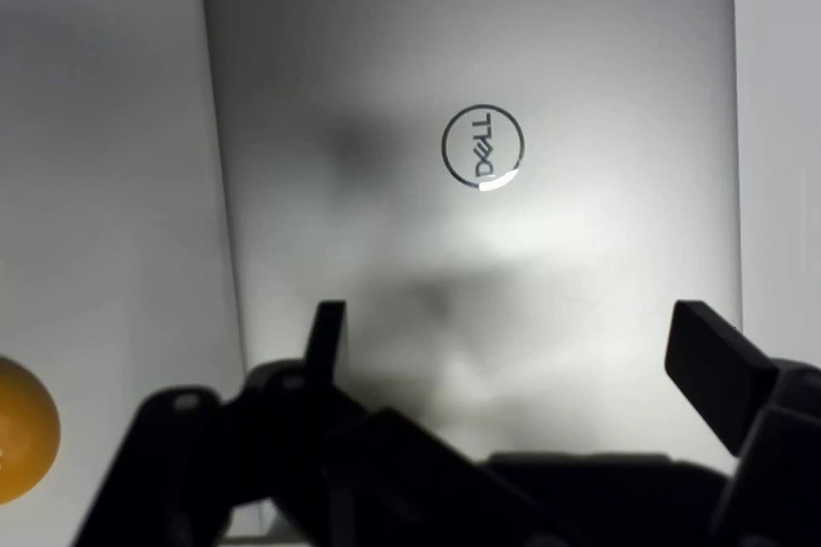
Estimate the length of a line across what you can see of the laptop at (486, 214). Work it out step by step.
Actual span ≈ 21.8 cm
Edge pixels: (230, 214), (738, 214)
Apparent span = 738 - 230 = 508 px
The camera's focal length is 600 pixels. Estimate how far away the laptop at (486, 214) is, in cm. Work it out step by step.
Distance from the camera = focal length × actual span / apparent span = 600 × 21.8 / 508 = 25.7 cm
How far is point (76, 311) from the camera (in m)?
0.268
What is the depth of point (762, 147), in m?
0.269
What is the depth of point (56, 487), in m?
0.277
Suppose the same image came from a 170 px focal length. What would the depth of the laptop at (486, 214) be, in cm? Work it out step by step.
Distance from the camera = focal length × actual span / apparent span = 170 × 21.8 / 508 = 7.3 cm
